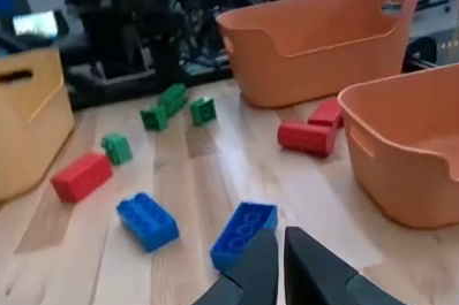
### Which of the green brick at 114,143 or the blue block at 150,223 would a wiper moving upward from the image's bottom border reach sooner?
The blue block

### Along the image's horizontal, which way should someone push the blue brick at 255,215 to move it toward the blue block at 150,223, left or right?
Left

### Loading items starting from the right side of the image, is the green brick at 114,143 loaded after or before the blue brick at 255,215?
After

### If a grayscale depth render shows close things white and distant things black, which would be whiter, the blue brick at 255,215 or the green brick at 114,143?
The blue brick

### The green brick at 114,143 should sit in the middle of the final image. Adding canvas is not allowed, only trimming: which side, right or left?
Right

